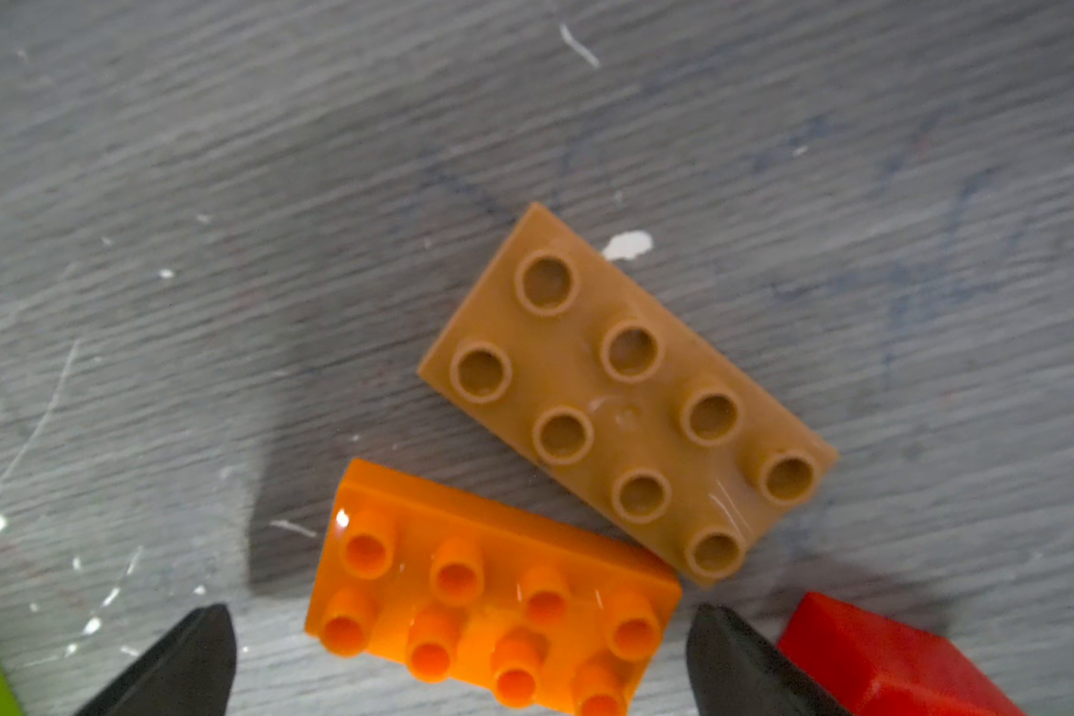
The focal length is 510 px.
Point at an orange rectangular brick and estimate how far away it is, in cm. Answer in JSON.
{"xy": [515, 604], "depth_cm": 8.9}
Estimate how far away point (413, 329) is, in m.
0.087
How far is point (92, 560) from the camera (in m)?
0.102
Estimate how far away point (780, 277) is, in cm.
8.2
